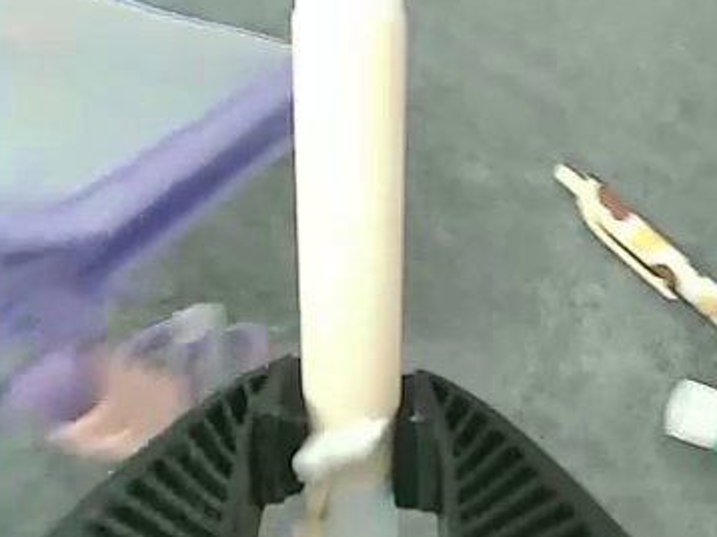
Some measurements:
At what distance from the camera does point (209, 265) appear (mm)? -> 331 mm
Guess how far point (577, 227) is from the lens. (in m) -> 0.325 m
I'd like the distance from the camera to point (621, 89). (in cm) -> 33.0 cm
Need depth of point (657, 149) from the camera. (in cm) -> 32.7 cm
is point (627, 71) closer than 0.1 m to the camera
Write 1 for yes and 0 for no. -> 0
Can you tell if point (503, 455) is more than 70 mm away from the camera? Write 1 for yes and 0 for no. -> 1
